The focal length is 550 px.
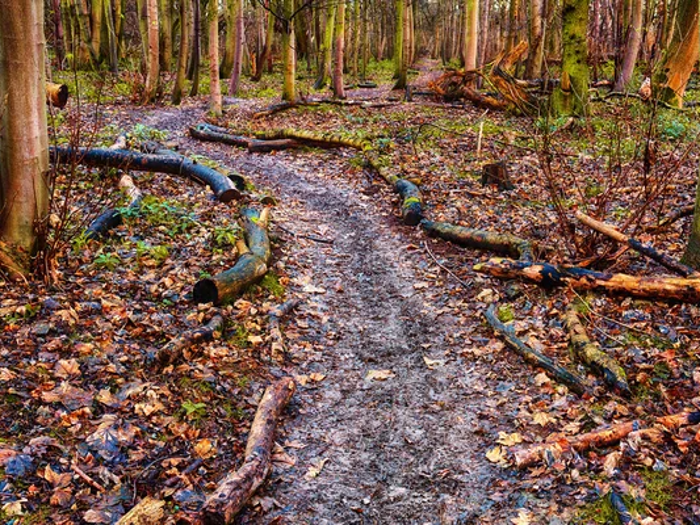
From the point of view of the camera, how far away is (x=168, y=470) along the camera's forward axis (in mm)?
3776

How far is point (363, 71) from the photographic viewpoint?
30.0 metres

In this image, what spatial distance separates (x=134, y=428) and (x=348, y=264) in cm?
408

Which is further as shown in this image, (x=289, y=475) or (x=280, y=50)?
(x=280, y=50)

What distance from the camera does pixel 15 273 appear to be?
5321 mm

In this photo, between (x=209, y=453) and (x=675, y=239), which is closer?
(x=209, y=453)

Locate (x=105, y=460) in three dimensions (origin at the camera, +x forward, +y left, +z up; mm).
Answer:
(3758, 1648, -1335)

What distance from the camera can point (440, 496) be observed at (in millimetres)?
3754

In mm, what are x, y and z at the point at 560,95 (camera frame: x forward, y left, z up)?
(13640, -5271, 4200)

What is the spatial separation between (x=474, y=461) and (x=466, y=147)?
370 inches

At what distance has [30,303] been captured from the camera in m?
5.07

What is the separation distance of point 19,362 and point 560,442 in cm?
420

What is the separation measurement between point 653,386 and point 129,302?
4957 millimetres

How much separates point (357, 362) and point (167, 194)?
505 centimetres

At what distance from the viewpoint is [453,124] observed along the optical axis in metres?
14.3

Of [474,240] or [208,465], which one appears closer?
[208,465]

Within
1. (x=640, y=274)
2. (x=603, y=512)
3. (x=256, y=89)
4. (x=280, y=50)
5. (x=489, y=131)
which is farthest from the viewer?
(x=280, y=50)

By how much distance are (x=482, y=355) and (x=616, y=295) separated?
169cm

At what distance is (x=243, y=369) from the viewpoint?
5.11m

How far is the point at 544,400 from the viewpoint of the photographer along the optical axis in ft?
15.2

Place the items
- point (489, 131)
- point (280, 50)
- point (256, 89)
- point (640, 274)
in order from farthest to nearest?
1. point (280, 50)
2. point (256, 89)
3. point (489, 131)
4. point (640, 274)

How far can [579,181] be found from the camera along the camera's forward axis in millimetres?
9826

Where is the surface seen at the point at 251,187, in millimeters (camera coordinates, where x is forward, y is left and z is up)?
(9818, 1748, 1342)
